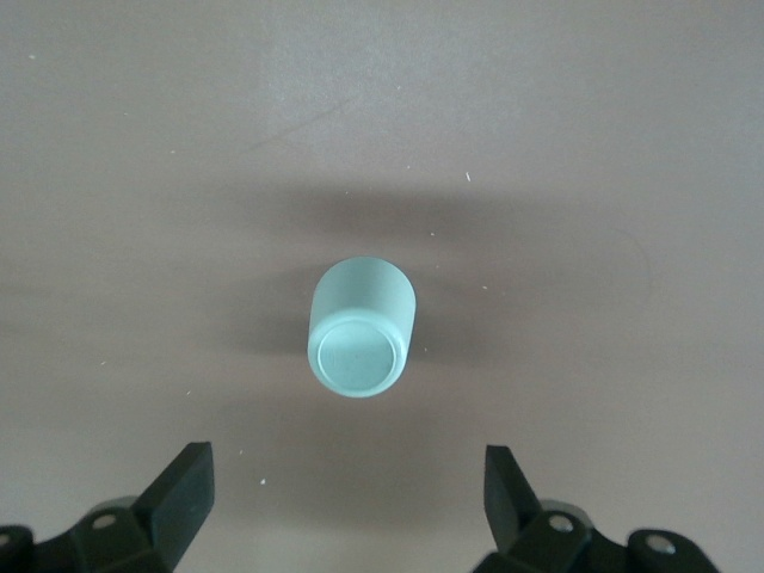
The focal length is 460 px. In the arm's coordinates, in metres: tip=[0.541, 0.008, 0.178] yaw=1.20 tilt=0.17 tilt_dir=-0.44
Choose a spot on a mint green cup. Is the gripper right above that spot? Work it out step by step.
Mint green cup: pixel (364, 299)
Where the gripper would land: (365, 350)
Offset right in the image: about 0.000 m
Offset up in the image: about 0.022 m
Image right, in the arm's axes = (cos(yaw), sin(yaw)) = (cos(1.20), sin(1.20)) = (0.362, 0.932)
Image up, in the arm's axes = (-sin(yaw), cos(yaw)) = (-0.932, 0.362)
Move = offset right * image right + offset up * image up = 0.000 * (0.362, 0.932) + 0.022 * (-0.932, 0.362) = (-0.021, 0.008) m
Target = tip + move = (0.541, 0.008) + (-0.021, 0.008) = (0.520, 0.016) m
Distance to move = sqrt((-0.021)^2 + 0.008^2) = 0.022 m
Lined up (within 0.02 m)? 0.022 >= 0.02, so no
